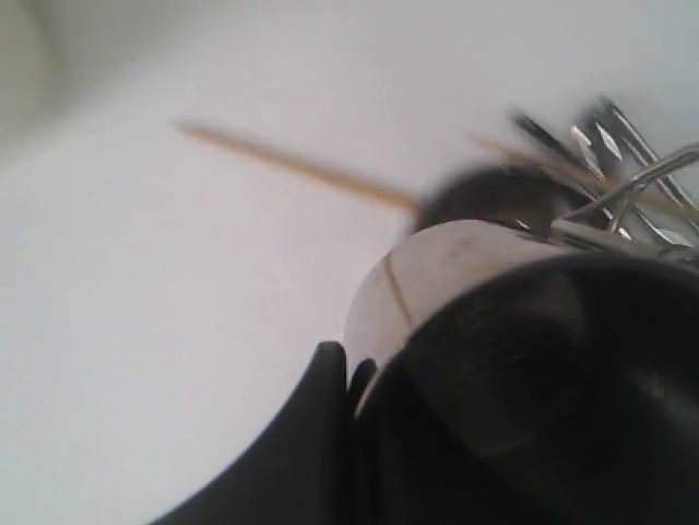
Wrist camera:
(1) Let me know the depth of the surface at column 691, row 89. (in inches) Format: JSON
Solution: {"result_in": 13.9}
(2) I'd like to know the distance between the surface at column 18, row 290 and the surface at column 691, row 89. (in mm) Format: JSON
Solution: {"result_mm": 436}
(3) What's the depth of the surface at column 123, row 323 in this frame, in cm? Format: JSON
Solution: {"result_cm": 31.2}
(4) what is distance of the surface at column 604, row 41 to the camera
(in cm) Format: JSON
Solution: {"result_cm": 36.1}
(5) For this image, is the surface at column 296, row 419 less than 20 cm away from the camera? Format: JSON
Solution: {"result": true}
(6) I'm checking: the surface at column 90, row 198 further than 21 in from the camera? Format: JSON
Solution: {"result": false}
